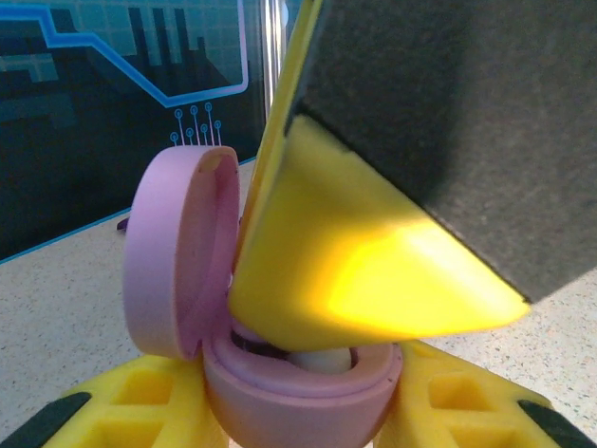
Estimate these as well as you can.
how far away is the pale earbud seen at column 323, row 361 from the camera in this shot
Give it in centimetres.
roughly 6.0 cm
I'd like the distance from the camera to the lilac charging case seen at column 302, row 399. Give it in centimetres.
roughly 5.6 cm
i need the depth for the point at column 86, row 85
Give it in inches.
roughly 21.3 in
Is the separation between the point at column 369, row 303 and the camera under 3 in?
yes
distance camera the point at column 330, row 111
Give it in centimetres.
roughly 3.4 cm
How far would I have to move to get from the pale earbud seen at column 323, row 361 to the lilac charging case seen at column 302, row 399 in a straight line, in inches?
roughly 0.3 in
